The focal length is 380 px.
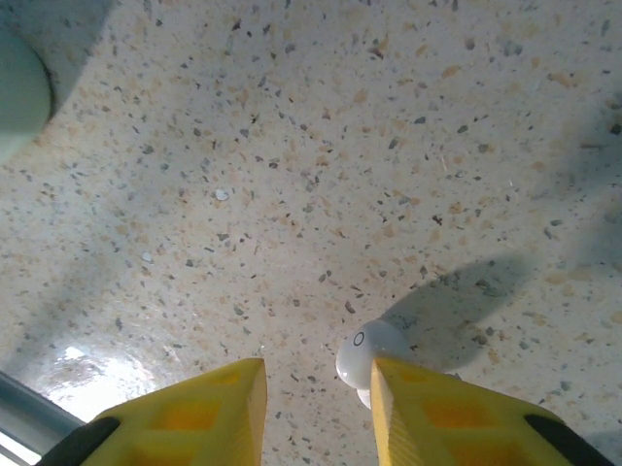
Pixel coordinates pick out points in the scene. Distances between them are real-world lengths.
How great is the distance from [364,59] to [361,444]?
11.5cm

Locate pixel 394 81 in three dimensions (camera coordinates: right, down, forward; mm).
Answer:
(20, -38, 91)

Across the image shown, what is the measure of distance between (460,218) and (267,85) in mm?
62

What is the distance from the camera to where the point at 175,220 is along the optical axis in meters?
0.127

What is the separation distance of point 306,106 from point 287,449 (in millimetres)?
117

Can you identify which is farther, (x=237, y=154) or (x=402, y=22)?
(x=237, y=154)

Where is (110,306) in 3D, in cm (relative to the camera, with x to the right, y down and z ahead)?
(-8.0, 2.8, 15.0)

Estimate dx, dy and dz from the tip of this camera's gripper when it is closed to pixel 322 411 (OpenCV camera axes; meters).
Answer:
(0.002, 0.023, 0.032)

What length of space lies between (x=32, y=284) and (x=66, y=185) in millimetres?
56

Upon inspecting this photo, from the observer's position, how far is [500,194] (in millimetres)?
90

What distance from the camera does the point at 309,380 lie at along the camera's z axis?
124 mm

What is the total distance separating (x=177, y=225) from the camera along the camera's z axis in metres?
0.127

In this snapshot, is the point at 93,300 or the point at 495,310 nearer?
the point at 495,310

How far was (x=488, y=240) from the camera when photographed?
0.093 meters

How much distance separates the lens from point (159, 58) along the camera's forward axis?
0.371ft

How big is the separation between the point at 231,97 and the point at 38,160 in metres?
0.089

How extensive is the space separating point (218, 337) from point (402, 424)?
8.5 centimetres

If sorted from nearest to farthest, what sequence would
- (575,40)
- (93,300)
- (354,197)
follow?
(575,40)
(354,197)
(93,300)

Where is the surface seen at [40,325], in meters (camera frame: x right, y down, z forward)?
(-0.124, 0.040, 0.171)

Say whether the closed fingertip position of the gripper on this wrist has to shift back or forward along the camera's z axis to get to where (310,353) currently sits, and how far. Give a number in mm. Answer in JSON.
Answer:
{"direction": "forward", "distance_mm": 28}

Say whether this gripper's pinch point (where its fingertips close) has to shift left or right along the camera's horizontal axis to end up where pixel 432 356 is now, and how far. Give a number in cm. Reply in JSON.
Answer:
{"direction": "right", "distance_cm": 3.2}

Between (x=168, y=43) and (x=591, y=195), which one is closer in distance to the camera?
(x=591, y=195)

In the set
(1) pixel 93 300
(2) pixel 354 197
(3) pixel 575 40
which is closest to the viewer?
(3) pixel 575 40

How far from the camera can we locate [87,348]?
162mm

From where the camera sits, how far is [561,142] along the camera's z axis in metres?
0.082

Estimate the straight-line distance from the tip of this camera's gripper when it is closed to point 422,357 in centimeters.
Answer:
3.3

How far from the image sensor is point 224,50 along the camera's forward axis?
0.105 meters
